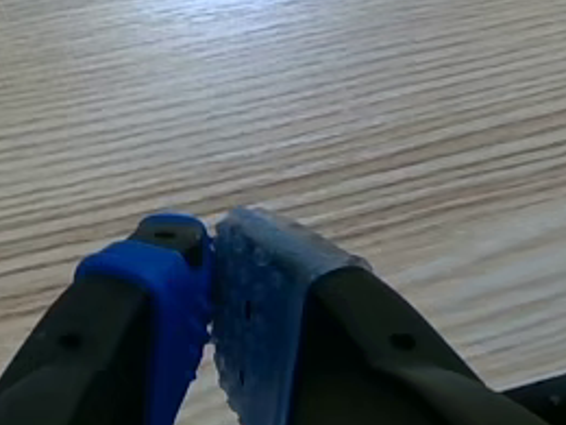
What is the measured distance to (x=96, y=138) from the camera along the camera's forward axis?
166 millimetres

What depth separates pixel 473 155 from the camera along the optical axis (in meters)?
0.190

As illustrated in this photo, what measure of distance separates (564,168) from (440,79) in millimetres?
33

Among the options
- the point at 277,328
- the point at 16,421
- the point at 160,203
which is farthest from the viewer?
the point at 160,203

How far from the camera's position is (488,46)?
19.6cm

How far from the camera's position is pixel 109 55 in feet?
0.555

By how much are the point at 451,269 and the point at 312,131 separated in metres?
0.040

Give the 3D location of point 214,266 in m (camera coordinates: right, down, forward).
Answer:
(-0.011, 0.008, 0.130)

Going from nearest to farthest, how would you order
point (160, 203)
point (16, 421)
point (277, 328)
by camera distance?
point (16, 421) < point (277, 328) < point (160, 203)

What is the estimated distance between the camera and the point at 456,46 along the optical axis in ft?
0.634

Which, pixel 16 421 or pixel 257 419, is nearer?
pixel 16 421

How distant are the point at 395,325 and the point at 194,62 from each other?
0.092 metres

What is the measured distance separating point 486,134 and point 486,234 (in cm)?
2.2

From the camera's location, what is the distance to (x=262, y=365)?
120 mm

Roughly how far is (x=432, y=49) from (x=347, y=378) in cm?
11.0

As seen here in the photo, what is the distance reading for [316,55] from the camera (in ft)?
0.600

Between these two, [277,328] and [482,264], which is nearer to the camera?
[277,328]

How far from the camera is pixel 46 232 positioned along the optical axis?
15.9 cm

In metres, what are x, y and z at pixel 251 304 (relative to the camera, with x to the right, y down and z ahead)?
(-0.005, 0.013, 0.121)

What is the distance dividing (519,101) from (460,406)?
12.4cm

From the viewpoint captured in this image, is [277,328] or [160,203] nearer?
[277,328]

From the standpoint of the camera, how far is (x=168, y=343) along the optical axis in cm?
11.1

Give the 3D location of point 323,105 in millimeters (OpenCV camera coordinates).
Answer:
(8, -22, 181)
